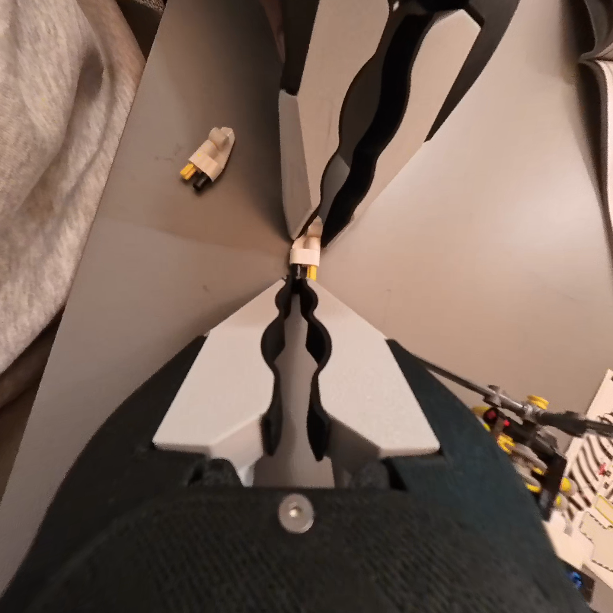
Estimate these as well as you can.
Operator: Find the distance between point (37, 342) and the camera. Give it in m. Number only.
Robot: 0.161
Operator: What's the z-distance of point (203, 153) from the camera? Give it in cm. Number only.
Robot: 14.6
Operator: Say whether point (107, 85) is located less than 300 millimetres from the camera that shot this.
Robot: Yep
